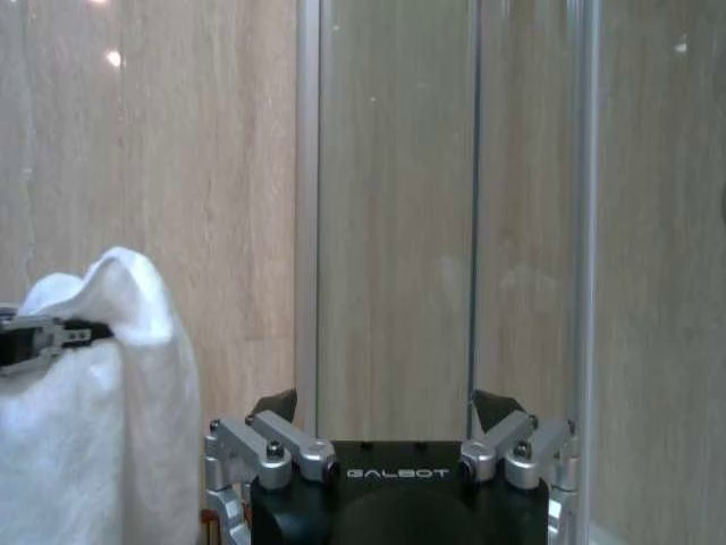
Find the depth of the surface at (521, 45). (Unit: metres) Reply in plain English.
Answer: Roughly 0.336 m from the viewpoint.
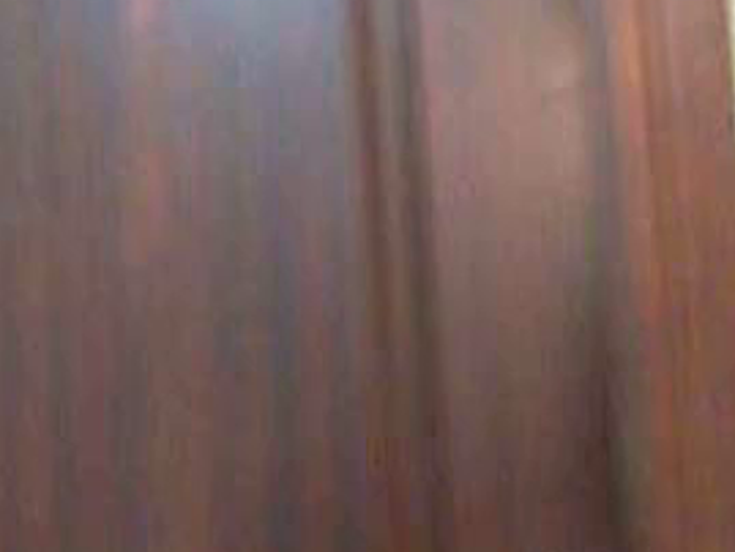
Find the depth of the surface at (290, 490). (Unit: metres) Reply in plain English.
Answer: Roughly 0.640 m from the viewpoint.
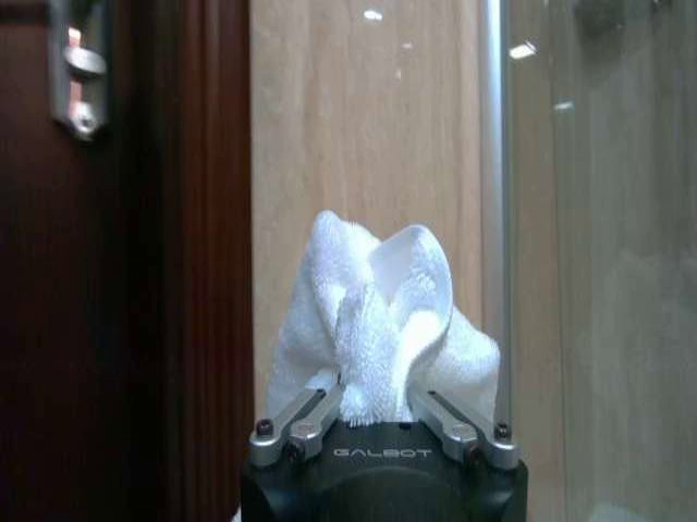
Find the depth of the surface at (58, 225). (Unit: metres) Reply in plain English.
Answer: Roughly 0.346 m from the viewpoint.
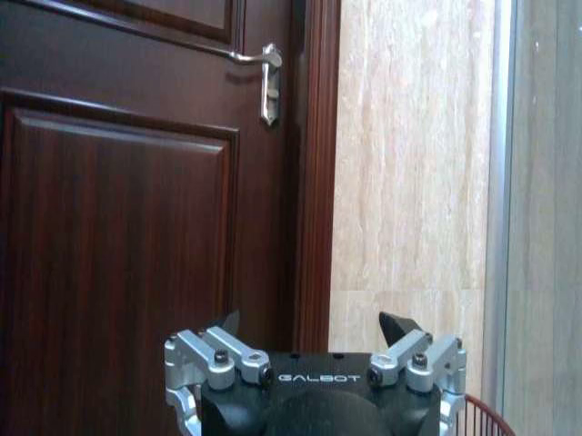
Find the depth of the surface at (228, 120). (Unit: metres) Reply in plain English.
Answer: Roughly 0.691 m from the viewpoint.
